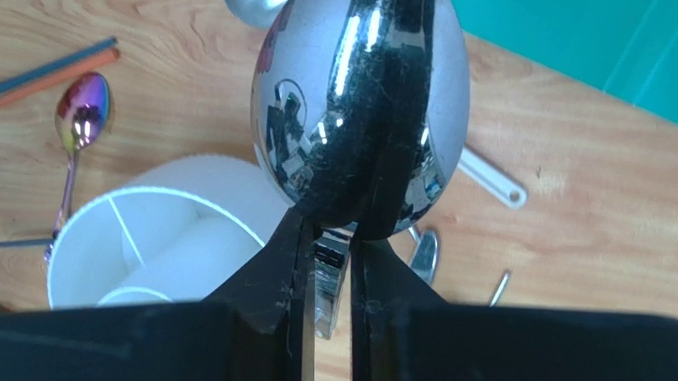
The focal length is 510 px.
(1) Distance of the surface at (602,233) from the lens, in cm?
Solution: 32.1 centimeters
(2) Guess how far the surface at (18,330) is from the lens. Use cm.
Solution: 3.4 centimeters
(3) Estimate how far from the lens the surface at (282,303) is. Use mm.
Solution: 81 millimeters
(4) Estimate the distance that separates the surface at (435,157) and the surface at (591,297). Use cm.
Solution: 28.5 centimeters
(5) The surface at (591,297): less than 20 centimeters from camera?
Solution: no
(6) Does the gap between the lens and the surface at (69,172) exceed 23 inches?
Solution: no
